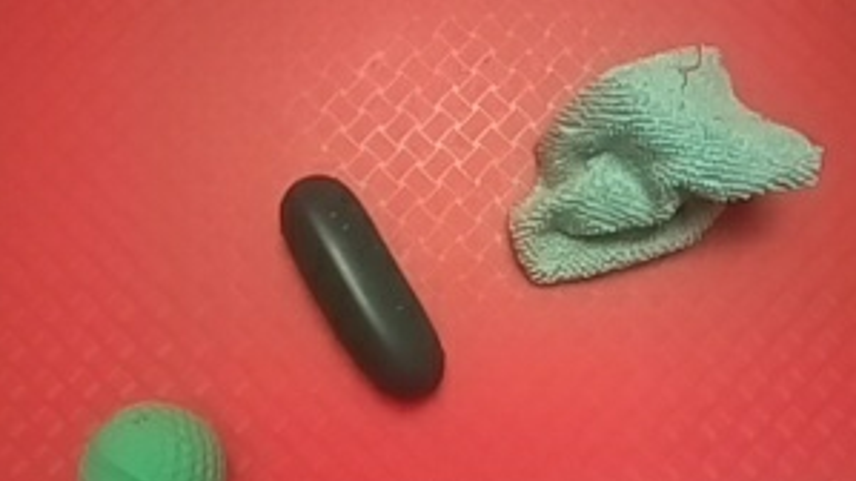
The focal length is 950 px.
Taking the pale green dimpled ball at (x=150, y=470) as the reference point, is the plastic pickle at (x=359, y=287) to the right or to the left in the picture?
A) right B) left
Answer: A) right
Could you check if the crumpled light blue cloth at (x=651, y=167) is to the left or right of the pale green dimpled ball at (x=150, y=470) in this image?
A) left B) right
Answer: B) right
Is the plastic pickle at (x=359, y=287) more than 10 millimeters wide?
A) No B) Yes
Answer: B) Yes
